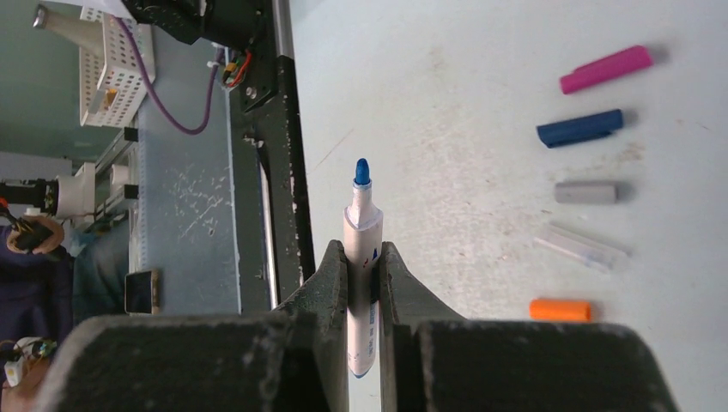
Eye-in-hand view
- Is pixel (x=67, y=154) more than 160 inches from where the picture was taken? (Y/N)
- N
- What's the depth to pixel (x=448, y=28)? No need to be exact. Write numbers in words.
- eleven inches
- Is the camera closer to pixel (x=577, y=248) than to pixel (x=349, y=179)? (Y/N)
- Y
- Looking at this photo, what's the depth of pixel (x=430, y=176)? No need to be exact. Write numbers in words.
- eleven inches
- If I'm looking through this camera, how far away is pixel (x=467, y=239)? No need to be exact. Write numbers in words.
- ten inches
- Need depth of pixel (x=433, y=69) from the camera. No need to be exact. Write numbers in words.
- eleven inches
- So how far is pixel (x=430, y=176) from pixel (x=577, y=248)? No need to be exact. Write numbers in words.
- four inches
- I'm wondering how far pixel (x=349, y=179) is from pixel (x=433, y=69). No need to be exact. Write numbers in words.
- five inches
